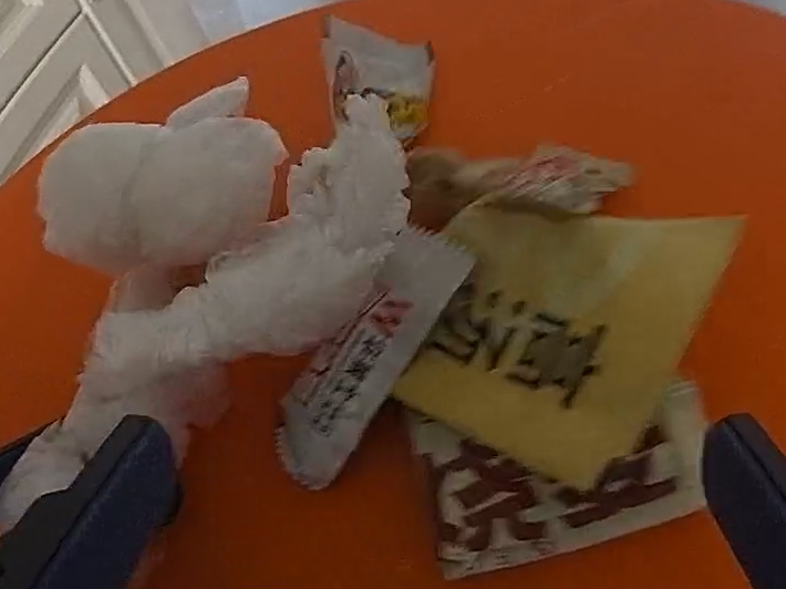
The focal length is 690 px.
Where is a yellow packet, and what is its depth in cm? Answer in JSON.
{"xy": [549, 358], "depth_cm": 16.5}
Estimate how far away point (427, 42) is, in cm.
28.5
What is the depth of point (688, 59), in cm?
25.1
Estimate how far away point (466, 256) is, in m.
0.181
